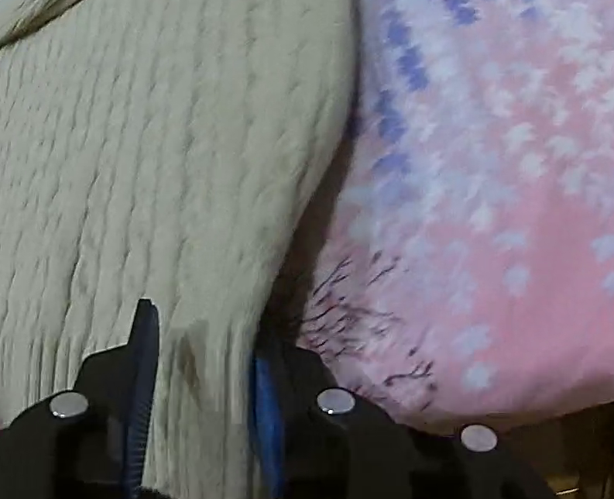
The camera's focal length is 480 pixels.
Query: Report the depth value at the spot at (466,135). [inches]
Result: 4.9
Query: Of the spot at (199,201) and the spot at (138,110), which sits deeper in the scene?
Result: spot at (138,110)
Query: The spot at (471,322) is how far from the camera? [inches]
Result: 4.3
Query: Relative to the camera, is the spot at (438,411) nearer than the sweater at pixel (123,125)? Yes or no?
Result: Yes.
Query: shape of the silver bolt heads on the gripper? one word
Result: round
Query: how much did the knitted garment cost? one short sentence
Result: The photo doesn't show what it cost.
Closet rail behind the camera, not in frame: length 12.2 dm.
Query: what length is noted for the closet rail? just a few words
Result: 12.2 dm
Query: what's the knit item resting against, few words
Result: pink patterned fabric
